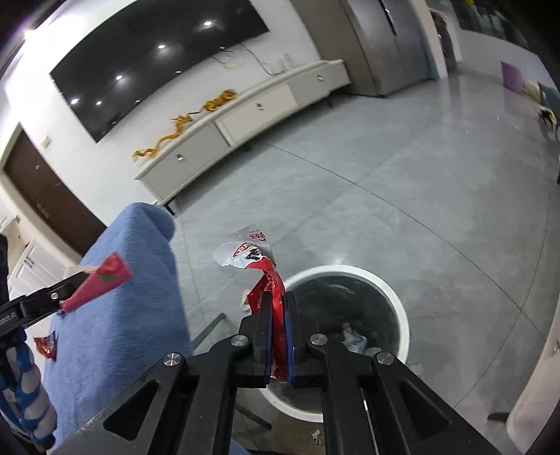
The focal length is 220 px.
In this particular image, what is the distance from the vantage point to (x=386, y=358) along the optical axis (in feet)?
0.22

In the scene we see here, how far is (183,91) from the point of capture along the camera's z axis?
118.5 cm

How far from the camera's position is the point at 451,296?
433 mm

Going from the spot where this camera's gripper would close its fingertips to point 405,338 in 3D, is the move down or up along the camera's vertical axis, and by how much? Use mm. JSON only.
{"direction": "down", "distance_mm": 92}

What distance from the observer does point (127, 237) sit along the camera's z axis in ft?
1.05

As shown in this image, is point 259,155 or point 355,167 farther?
point 259,155

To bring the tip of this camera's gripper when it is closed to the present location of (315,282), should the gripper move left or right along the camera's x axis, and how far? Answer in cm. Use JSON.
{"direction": "right", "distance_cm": 6.8}

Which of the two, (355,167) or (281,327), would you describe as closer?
(281,327)

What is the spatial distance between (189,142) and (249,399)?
1.40m

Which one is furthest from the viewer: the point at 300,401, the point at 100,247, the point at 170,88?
the point at 170,88

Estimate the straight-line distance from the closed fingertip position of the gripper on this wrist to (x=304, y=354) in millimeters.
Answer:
55

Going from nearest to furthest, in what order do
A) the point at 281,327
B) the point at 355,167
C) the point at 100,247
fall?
the point at 281,327 → the point at 100,247 → the point at 355,167

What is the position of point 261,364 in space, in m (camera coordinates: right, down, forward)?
(-0.005, 0.044, 0.070)

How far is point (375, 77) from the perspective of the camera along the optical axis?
1163 millimetres

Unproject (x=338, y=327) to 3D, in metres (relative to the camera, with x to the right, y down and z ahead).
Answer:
(0.137, 0.184, 0.437)

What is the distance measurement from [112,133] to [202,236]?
1145 millimetres

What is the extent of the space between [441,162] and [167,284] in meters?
1.08

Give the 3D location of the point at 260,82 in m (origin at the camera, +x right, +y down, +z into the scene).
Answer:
(-0.133, -1.310, 1.386)

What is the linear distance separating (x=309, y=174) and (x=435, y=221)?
632 mm

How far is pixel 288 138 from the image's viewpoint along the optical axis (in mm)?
1375

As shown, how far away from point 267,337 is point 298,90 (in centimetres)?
169.8

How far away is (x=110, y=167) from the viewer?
1.23 m

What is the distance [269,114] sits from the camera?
133.6 centimetres

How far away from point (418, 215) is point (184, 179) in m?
1.37

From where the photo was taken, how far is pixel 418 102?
42.11 inches

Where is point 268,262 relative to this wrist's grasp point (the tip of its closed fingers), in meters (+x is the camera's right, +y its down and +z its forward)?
(-0.006, -0.025, 0.006)
